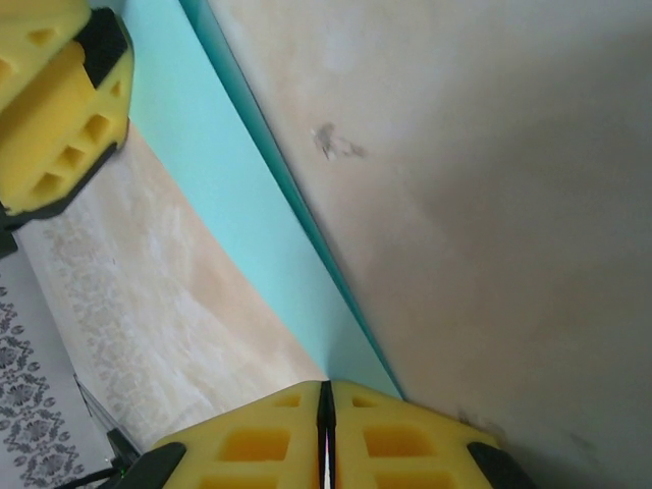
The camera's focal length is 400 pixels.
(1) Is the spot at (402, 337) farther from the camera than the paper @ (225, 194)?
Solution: no
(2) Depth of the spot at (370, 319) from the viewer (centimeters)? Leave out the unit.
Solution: 8
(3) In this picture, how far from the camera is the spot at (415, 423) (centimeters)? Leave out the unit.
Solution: 7
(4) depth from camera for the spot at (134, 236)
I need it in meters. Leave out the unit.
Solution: 0.17
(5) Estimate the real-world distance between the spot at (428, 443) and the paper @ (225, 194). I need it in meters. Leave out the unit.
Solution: 0.07
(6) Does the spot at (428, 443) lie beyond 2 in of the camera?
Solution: yes
